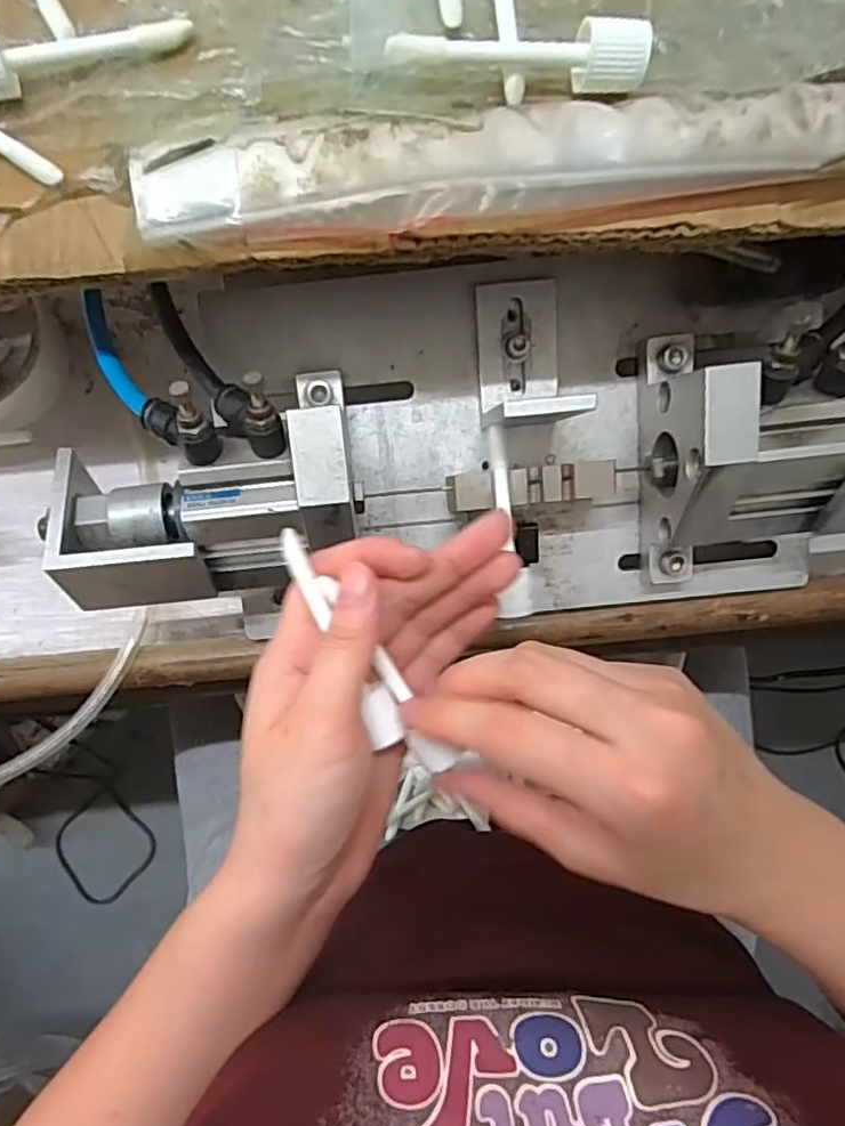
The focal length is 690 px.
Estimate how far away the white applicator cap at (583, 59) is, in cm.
22.1
